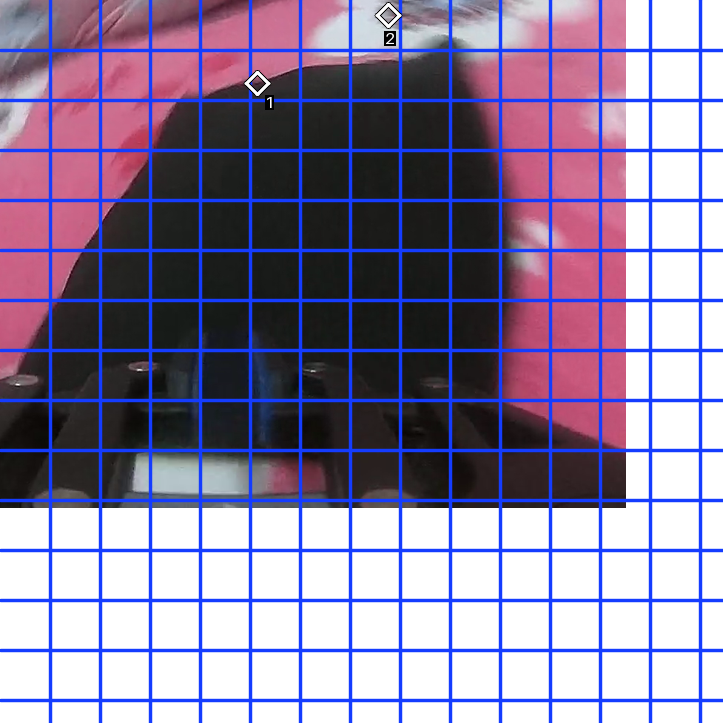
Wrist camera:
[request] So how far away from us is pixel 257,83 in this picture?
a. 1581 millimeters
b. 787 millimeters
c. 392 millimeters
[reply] c.
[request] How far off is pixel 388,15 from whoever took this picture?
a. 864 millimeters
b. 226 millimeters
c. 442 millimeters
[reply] c.
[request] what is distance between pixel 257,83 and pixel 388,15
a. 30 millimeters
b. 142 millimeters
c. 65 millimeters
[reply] b.
